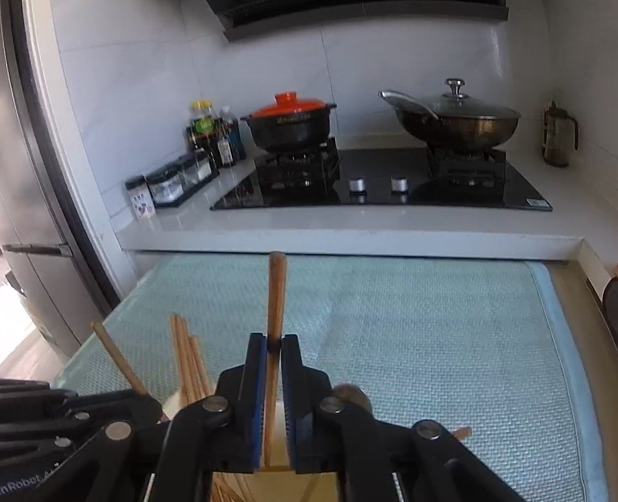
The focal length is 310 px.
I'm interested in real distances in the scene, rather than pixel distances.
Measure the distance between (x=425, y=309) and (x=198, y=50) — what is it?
109.2 cm

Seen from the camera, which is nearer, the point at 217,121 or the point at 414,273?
the point at 414,273

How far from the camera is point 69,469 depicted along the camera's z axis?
41 mm

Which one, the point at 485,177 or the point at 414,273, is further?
the point at 485,177

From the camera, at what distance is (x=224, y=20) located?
75.3 centimetres

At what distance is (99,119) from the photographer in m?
0.599

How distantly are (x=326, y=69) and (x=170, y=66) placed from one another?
512 millimetres

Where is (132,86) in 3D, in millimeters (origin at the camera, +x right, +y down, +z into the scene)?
(-479, -471, 690)

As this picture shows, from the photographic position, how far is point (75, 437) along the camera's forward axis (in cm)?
8.6

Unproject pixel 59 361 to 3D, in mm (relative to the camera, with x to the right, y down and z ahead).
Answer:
(-1564, 706, 1433)

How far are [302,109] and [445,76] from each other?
507 millimetres

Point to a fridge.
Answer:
[1, 161]

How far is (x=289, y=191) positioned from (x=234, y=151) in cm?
42.6

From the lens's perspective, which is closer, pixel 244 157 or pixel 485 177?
pixel 485 177

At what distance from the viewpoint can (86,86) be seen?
539 millimetres

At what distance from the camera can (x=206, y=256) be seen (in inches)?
24.35

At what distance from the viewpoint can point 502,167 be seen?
598 mm

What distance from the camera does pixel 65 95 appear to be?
1.575 feet
